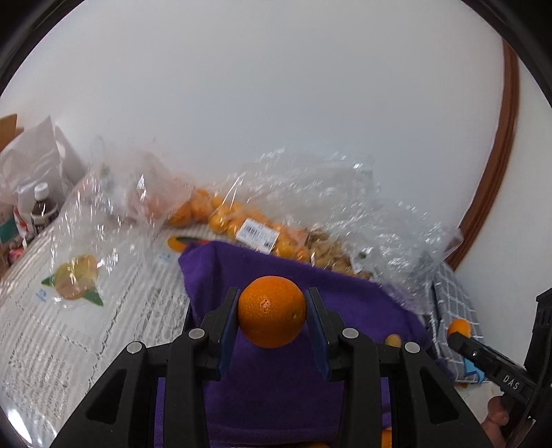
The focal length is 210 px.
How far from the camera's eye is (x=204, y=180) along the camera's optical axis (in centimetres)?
36.6

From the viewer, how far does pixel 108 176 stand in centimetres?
20.3

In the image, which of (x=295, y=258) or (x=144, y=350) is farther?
(x=295, y=258)

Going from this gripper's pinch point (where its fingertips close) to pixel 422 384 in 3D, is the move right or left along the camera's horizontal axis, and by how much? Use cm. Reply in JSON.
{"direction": "right", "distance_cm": 5.0}

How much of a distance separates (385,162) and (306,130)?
7.51 inches

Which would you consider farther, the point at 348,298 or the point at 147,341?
the point at 348,298

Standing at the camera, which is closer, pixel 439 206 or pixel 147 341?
pixel 147 341

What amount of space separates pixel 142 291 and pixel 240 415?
0.507ft

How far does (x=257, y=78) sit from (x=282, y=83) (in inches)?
1.81

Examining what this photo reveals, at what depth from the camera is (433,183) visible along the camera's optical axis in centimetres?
42.5

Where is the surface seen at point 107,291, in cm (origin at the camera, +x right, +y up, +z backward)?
(-17.2, -5.4, -16.6)

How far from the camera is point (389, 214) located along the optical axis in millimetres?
328

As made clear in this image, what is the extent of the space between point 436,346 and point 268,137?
18.85 inches

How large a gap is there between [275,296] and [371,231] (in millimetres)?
299

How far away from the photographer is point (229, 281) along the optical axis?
0.241 metres

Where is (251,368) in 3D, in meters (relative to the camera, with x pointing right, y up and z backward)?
(-0.019, -0.117, -0.165)

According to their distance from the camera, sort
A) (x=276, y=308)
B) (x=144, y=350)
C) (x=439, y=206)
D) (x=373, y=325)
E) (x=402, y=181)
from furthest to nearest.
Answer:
1. (x=439, y=206)
2. (x=402, y=181)
3. (x=373, y=325)
4. (x=276, y=308)
5. (x=144, y=350)

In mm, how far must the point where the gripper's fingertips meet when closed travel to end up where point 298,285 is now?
152

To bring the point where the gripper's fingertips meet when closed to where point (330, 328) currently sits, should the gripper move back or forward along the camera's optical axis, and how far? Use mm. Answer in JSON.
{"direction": "back", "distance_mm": 50}

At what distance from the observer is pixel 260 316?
0.327ft

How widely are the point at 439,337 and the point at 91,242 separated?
1.762 feet

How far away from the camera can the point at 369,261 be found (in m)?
0.325

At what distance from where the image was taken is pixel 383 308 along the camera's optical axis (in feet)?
0.971

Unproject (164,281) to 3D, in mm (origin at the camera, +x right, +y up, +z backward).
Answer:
(-123, -47, -214)

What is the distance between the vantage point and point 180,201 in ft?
0.923

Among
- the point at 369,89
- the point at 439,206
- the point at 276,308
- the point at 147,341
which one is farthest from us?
the point at 439,206

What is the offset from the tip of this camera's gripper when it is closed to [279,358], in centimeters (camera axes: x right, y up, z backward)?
(0.6, -8.2, -5.3)
